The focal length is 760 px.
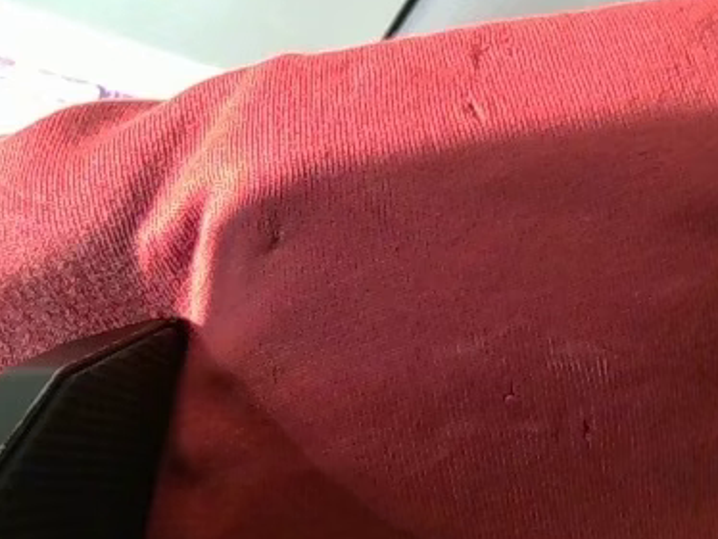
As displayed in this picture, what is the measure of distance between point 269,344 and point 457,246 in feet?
0.091

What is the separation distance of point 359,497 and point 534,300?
0.111 feet

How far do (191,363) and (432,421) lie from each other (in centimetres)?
3.3

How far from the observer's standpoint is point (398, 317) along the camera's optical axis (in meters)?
0.097

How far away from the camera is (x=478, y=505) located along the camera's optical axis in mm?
93

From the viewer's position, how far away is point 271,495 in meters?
0.099

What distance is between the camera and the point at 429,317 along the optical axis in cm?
9.7

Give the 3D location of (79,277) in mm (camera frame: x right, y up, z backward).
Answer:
(-37, -1, -106)

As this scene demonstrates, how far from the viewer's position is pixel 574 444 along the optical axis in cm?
9.1

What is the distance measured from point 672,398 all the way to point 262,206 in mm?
58

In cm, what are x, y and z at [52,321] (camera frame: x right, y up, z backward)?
(-4.1, -0.7, -10.6)

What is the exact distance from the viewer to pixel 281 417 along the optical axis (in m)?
0.100

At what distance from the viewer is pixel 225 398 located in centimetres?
10.2

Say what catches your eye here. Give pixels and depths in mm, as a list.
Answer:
- red cloth (561,296): 94 mm

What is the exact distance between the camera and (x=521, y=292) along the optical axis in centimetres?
9.5
